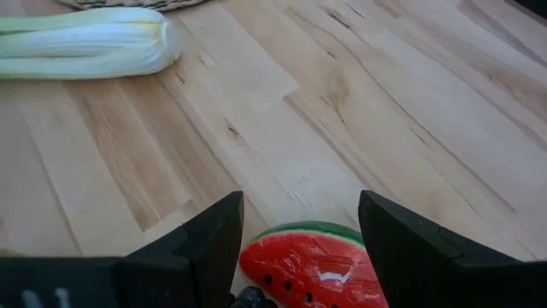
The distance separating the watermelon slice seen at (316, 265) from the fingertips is 0.075 metres.
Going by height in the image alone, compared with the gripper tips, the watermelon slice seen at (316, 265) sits lower.
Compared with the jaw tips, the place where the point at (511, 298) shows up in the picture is lower.
